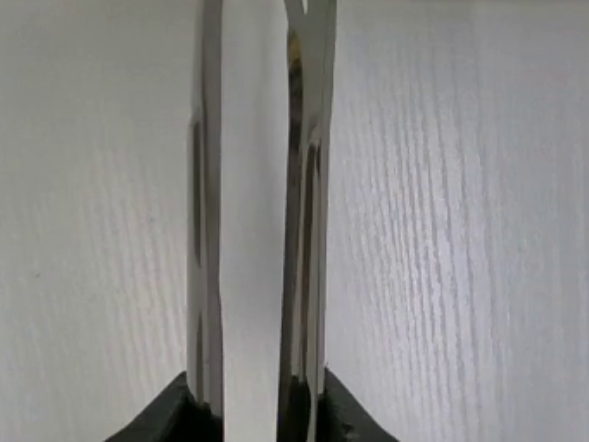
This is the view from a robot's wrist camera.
how far between the point at <113, 76> and the point at <411, 225>
A. 93 mm
B. 64 mm

A

Is the point at <190, 101> in excess of 90 mm from the lens?
A. Yes
B. No

A

Looking at this photo, what's the depth of the point at <242, 182>?
A. 89 mm
B. 193 mm

B

What is the distance between the camera and the point at <474, 399>?
A. 147 mm
B. 206 mm

B

What distance is the point at <425, 382> from the camera at?
A. 300 mm
B. 204 mm

B

How far is the point at <242, 182> located from the point at <190, 101> (mm)?

26 mm

From where this photo was taken, how far away is the point at <394, 142>?
A. 133 mm
B. 193 mm
C. 91 mm

B

